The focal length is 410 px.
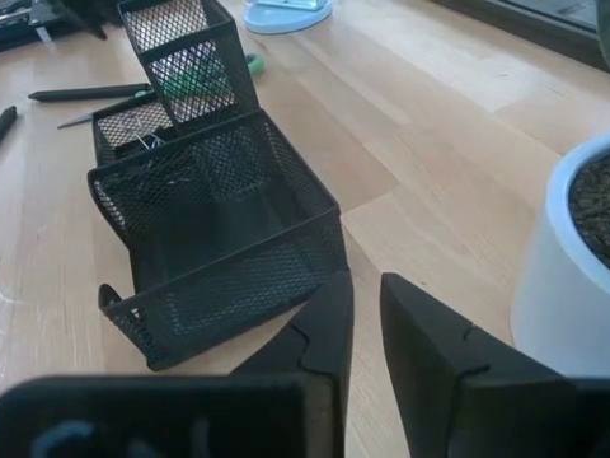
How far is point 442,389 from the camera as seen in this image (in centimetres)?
6.6

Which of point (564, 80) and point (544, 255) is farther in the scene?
point (564, 80)

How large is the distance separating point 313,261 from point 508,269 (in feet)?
0.321

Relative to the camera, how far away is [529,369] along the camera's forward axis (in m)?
0.059

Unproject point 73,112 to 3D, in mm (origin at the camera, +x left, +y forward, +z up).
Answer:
(224, 413, 113)

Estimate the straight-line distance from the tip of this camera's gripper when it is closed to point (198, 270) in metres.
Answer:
0.088

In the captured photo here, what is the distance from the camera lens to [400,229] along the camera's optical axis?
233 mm

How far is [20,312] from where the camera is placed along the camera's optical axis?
9.49 inches

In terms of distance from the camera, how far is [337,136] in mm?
308

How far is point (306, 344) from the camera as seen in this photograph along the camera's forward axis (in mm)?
68

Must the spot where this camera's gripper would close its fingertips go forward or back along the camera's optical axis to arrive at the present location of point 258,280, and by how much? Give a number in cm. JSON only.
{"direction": "forward", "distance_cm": 8.3}

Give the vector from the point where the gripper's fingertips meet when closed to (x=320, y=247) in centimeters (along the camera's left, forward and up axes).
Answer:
(1.0, 8.8, 1.0)

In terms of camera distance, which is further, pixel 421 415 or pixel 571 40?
pixel 571 40

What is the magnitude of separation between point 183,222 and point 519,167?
0.212 meters

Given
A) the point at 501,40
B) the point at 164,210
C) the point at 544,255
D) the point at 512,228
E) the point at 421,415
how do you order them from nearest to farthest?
the point at 421,415, the point at 544,255, the point at 512,228, the point at 164,210, the point at 501,40

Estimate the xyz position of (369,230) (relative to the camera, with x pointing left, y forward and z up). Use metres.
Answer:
(-0.037, 0.236, -0.001)

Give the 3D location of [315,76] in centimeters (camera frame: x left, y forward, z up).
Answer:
(-1.0, 37.8, 13.9)

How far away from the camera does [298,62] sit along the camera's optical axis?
40.6 centimetres

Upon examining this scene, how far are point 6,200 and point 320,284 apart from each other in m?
0.265

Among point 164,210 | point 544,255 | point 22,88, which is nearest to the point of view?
point 544,255

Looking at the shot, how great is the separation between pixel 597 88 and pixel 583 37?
0.053m

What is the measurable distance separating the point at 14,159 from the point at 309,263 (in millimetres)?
311

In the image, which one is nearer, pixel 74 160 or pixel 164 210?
pixel 164 210

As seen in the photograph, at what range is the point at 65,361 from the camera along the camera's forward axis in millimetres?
211

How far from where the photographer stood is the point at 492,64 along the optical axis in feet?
1.122

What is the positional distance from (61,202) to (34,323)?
0.355 feet

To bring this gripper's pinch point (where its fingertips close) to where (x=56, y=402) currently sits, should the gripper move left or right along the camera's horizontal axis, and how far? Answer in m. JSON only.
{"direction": "left", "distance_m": 0.038}
